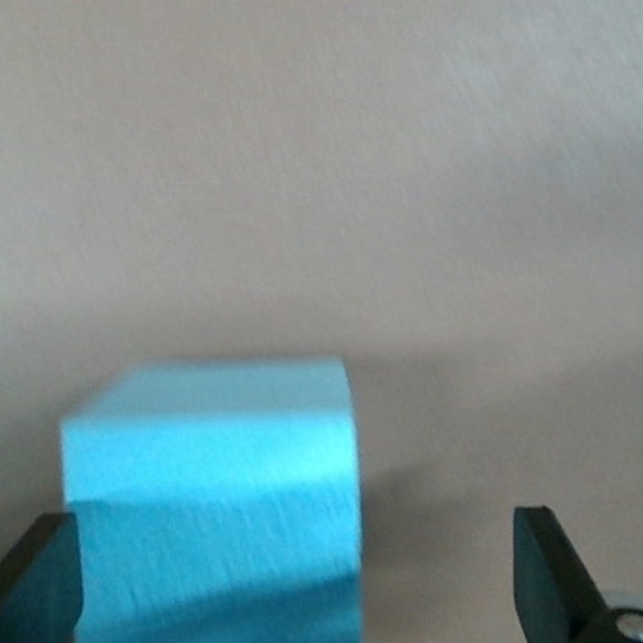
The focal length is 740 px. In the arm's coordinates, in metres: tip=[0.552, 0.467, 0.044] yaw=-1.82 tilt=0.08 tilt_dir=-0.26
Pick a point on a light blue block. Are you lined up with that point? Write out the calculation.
Light blue block: pixel (215, 493)
Where the gripper would land: (300, 518)
Offset right in the picture ≈ -0.015 m
Offset up in the picture ≈ 0.012 m
Picture right, in the arm's axes = (cos(yaw), sin(yaw)) = (cos(-1.82), sin(-1.82)) = (-0.247, -0.969)
Picture up, in the arm's axes = (-sin(yaw), cos(yaw)) = (0.969, -0.247)
Move = offset right × picture right + offset up × picture up = -0.015 × (-0.247, -0.969) + 0.012 × (0.969, -0.247) = (0.015, 0.012) m
Goal = tip + move = (0.552, 0.467) + (0.015, 0.012) = (0.567, 0.479) m
Distance to move = √(0.015² + 0.012²) = 0.019 m
Lined up (within 0.02 m)? 0.019 < 0.02, so yes
